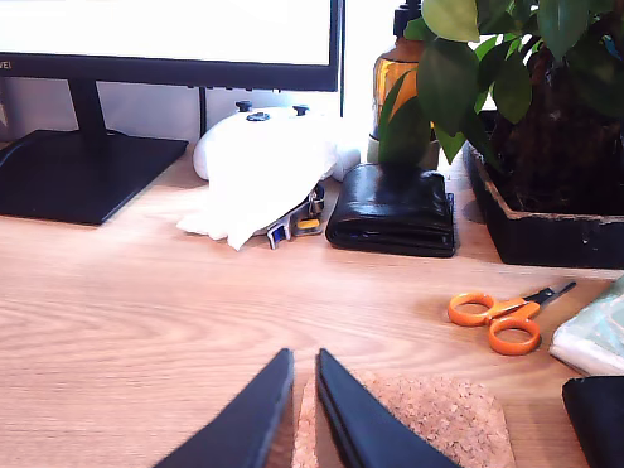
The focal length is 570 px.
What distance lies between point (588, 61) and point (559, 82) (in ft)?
0.18

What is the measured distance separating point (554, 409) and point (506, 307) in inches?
3.02

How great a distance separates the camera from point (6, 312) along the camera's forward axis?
36.7 centimetres

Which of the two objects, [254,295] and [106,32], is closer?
[254,295]

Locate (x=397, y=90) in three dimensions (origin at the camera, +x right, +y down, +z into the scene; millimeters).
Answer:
(70, -117, 471)

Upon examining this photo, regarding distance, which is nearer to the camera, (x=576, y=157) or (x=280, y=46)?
(x=280, y=46)

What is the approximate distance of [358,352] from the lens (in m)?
0.33

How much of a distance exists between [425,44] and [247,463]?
0.38 m

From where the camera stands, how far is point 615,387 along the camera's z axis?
0.27 metres

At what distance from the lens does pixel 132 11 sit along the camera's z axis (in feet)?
1.36

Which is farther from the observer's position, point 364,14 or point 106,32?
point 364,14

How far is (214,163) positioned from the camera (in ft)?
1.55

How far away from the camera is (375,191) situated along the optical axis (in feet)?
1.51

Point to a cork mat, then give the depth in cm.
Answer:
(440, 427), 27.5 cm

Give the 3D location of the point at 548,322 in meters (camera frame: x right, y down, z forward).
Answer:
(0.144, 0.054, 0.354)

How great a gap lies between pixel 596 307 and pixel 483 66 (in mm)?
168

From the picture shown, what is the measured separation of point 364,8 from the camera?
55.0 centimetres

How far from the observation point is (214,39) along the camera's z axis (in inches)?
16.09
